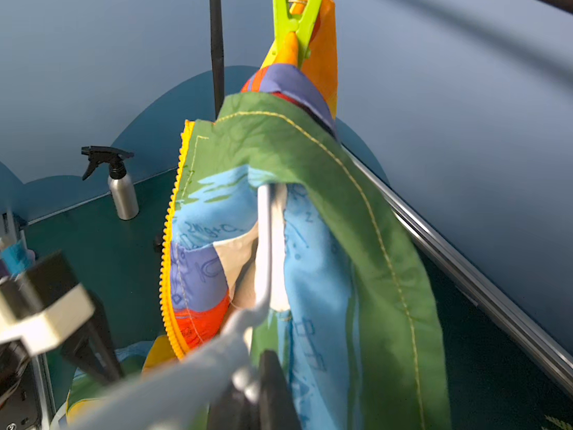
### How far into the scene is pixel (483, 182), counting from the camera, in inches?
25.8 inches

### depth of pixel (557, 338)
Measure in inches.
26.4 inches

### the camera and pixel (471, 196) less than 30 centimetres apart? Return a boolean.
false

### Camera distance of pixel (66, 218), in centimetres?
72.8 centimetres

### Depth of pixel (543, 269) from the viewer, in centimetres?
64.1 centimetres

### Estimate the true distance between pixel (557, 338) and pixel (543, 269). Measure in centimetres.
11.8 centimetres

